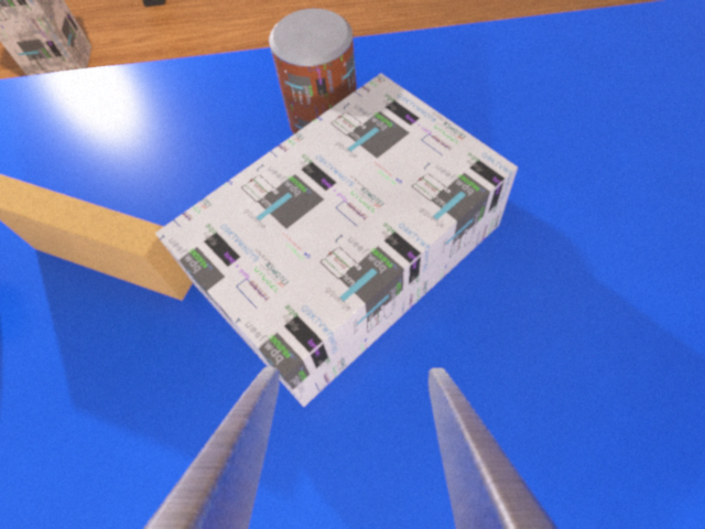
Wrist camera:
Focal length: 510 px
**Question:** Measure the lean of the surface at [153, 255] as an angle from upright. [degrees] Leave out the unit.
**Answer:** 1

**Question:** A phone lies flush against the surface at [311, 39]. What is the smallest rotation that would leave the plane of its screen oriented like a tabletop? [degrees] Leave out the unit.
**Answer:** 0

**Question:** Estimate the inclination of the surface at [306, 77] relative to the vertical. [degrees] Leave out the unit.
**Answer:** 0

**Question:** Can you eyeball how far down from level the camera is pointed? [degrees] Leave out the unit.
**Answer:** 61

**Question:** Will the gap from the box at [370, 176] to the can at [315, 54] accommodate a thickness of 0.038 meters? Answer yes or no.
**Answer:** no

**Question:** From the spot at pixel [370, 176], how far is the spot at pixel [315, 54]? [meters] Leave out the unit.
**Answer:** 0.124

